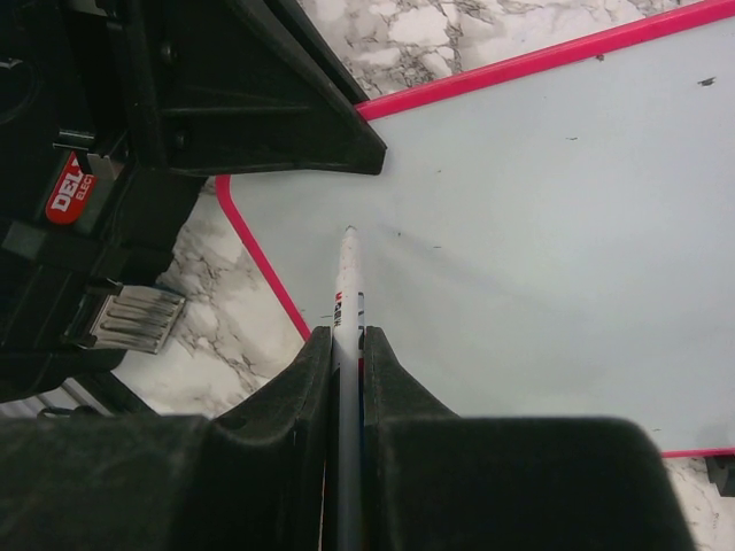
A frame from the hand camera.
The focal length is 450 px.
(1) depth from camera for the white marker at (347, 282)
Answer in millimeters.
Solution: 152 millimeters.
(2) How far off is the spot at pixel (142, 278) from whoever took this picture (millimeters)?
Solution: 436 millimeters.
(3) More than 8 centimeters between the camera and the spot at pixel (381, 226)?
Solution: Yes.
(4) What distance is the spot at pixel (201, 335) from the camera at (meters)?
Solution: 0.448 meters.
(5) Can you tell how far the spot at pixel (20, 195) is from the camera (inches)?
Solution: 12.2 inches.
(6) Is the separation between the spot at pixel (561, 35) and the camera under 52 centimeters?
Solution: Yes.
